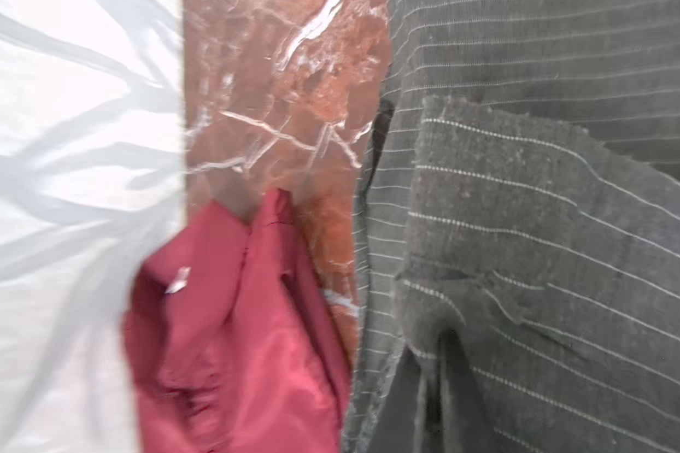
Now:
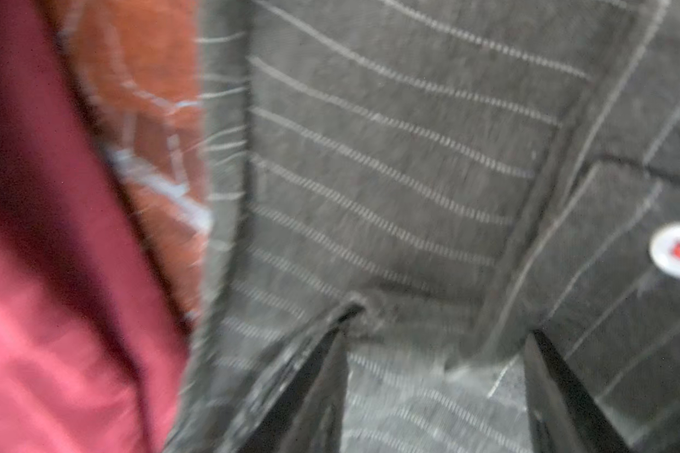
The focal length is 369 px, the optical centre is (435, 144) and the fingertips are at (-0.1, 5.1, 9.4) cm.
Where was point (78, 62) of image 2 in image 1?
[314, 258]
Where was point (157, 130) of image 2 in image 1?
[340, 276]
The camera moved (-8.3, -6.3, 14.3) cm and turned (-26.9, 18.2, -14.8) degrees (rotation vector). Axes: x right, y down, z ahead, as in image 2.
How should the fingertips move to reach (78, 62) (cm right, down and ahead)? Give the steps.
Same point in image 1: (314, 258)
Lens distortion: small
Without the rotation = (314, 258) rotated by (26.9, -18.2, 14.8) degrees = (159, 27)
Parallax in x = 159 - 78 = 81 px
Pixels from centre = 159 - 435 = -276 px
Depth = (focal length · move right - pixels from centre · move ahead) / parallax = (369 · (-8.3) - (-276) · 14.3) / 81 = (-3062.7 - (-3946.8)) / 81 = 884.1 / 81 = 10.9 cm
Right of the camera ≈ -10.6 cm
Down from the camera ≈ -2.3 cm
Offset = (right, down, depth) - fingertips = (-10.6, -2.3, 10.9) - (-0.1, 5.1, 9.4) = (-10.5, -7.4, 1.5) cm
Between the fingers? no
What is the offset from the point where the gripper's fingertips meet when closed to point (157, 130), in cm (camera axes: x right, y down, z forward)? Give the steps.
Same point in image 1: (340, 276)
Lens distortion: small, but non-square pixels can throw off triangulation
Estimated depth ≈ 11.2 cm
Right of the camera = (x - centre x) · depth / focal length = (157 - 435) · 11.2 / 369 = -8.4 cm
Down from the camera = (y - centre y) · depth / focal length = (130 - 144) · 11.2 / 369 = -0.4 cm
Offset = (right, down, depth) - fingertips = (-8.4, -0.4, 11.2) - (-0.1, 5.1, 9.4) = (-8.3, -5.5, 1.8) cm
Between the fingers? no
